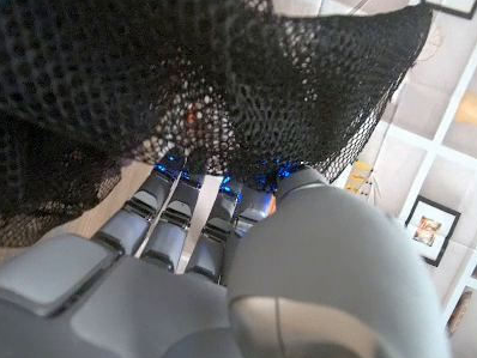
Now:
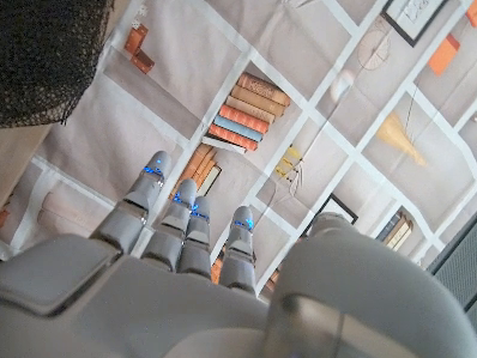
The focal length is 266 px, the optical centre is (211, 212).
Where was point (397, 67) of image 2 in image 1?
[458, 45]
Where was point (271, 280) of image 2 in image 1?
hidden
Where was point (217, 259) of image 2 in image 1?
hidden
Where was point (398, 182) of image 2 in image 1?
out of view
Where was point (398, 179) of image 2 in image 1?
out of view
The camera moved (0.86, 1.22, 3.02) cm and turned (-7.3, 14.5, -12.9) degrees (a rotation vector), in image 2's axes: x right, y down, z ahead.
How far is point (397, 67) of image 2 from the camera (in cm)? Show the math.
Same point in image 1: (458, 45)
Lens distortion: small, but non-square pixels can throw off triangulation
Depth ≈ 52.8 cm
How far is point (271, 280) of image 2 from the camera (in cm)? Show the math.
Same point in image 1: hidden, so can't triangulate
Depth ≈ 63.0 cm
